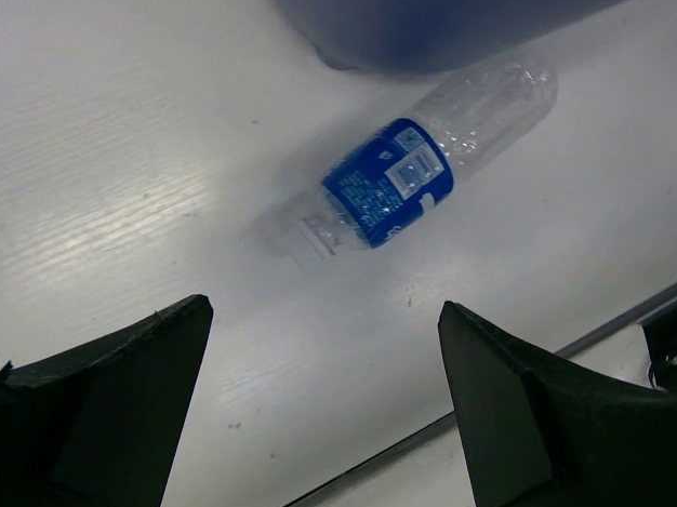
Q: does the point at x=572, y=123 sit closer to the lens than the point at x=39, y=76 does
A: no
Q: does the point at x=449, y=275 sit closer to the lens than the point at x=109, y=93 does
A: no
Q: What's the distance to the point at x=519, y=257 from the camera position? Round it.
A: 36cm
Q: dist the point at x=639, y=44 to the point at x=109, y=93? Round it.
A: 42cm
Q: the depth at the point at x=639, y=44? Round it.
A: 36cm
